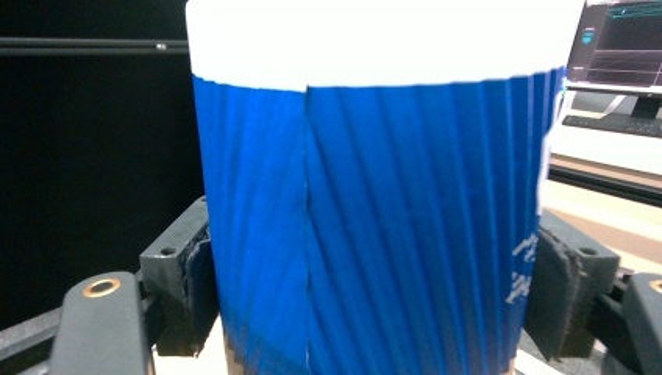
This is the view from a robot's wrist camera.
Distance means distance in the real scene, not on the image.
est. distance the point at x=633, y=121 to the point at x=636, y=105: 9.8 cm.
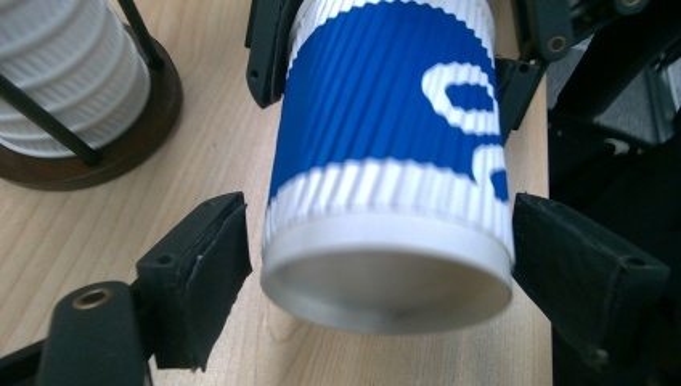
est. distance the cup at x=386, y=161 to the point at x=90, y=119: 15.2 cm.
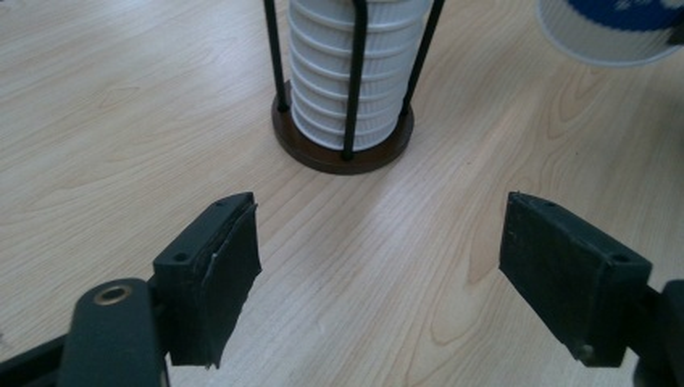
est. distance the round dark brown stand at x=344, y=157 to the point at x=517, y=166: 13.3 cm.
